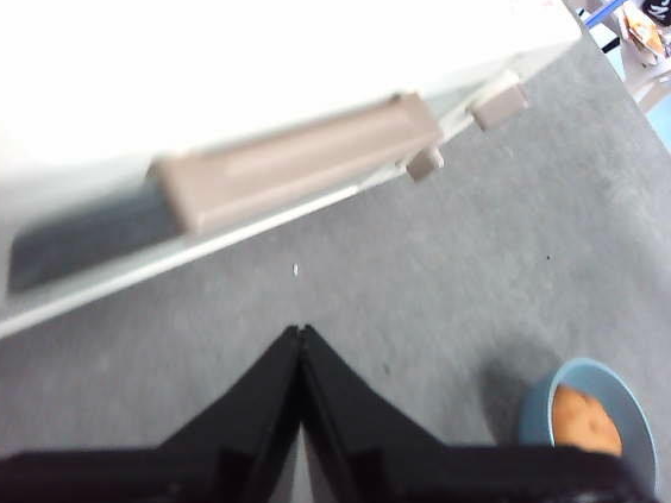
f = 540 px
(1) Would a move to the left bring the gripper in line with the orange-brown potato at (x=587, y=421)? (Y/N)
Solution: N
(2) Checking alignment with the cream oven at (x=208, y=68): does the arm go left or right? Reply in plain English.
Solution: In this image, the cream oven at (x=208, y=68) sits on the gripper's left.
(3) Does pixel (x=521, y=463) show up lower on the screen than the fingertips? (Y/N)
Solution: Y.
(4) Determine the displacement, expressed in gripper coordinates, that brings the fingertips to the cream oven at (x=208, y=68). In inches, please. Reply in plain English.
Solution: In the end effector's own frame, reaching the cream oven at (x=208, y=68) takes a move of 1.2 in to the left, 2.4 in up and 3.4 in forward.
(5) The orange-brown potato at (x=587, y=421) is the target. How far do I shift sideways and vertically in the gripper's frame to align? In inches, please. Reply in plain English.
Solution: To center the orange-brown potato at (x=587, y=421) on the tool axis, the gripper moves 8.5 in to the right and 8.0 in down.
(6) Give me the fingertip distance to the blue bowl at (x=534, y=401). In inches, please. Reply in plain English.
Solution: Distance from the fingertips to the blue bowl at (x=534, y=401): 14.1 in.
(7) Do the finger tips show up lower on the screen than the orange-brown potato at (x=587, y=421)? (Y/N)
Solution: N.
